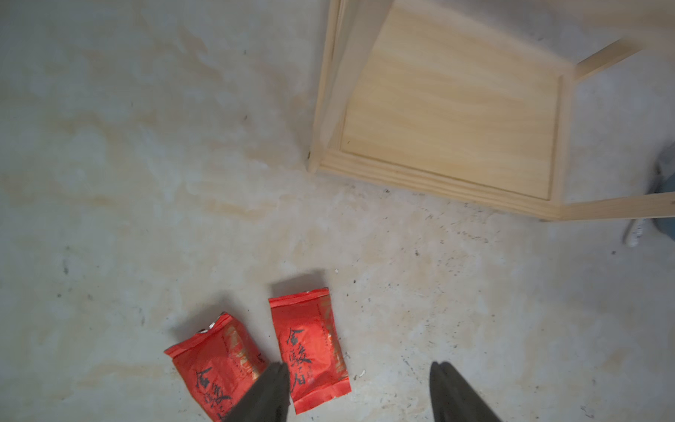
Out of the spot at pixel (x=553, y=353) and the spot at pixel (x=199, y=321), which is closer in? The spot at pixel (x=199, y=321).
Find the distance between the spot at pixel (x=505, y=406) and the spot at pixel (x=199, y=321). Approx. 356 millimetres.
What depth does the camera see the spot at pixel (x=505, y=406) at? Approx. 278 millimetres.
depth from camera for the spot at pixel (x=89, y=387) Approx. 205 millimetres.
